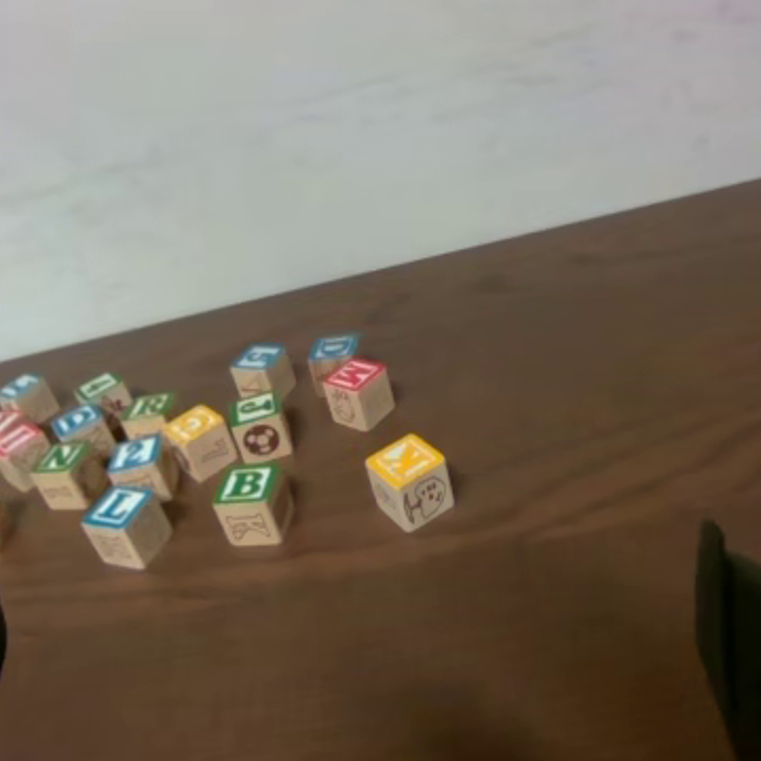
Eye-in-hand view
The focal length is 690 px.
The width of the pale block located at (358, 392) is 3.9 cm.
The pale block located at (358, 392) appears at a camera distance of 40.0 cm.
Seen from the camera, the yellow block located at (411, 457) lies at a depth of 33.2 cm.
